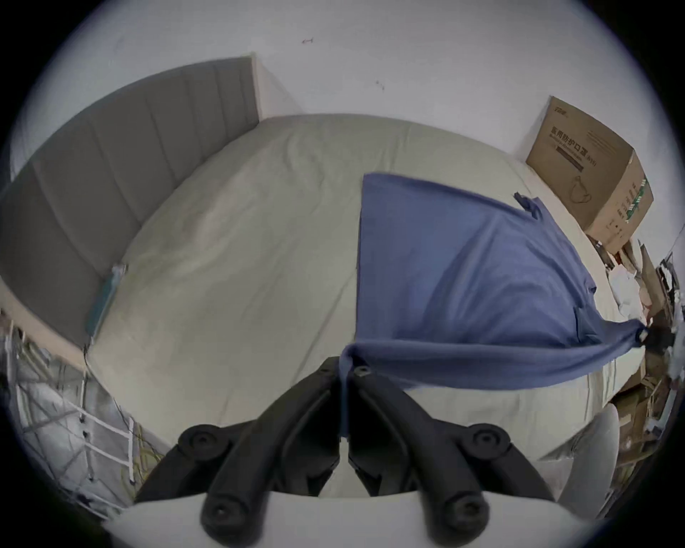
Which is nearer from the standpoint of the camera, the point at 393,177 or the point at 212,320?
the point at 212,320

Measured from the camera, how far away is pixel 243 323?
0.213 meters

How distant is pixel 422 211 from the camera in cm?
32.3

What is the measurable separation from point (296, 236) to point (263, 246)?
5.1cm

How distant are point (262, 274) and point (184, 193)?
1.255ft

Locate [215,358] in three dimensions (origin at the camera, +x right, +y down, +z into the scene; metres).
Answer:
(-0.143, 0.094, 0.187)

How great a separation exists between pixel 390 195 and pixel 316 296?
238 millimetres

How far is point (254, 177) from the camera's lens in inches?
15.45

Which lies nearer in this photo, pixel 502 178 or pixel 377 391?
pixel 377 391

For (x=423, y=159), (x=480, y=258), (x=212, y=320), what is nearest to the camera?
(x=212, y=320)

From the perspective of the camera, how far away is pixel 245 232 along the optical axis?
293 mm

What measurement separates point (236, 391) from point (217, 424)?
0.046 metres

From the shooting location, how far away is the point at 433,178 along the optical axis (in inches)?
15.94

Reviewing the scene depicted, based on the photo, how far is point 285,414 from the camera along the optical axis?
5.8cm

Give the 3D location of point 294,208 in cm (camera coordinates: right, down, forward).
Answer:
(-8.2, -11.3, 32.5)

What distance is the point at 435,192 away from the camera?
35.7cm

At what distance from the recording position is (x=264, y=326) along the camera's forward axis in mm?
212

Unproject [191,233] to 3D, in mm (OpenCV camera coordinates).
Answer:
(-273, -74, 295)

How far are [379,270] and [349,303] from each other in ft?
0.194

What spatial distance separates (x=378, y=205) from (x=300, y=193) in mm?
143

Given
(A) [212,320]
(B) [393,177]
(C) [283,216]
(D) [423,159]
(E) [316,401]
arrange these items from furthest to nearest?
(D) [423,159]
(B) [393,177]
(C) [283,216]
(A) [212,320]
(E) [316,401]

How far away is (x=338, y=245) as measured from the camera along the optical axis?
0.280 m
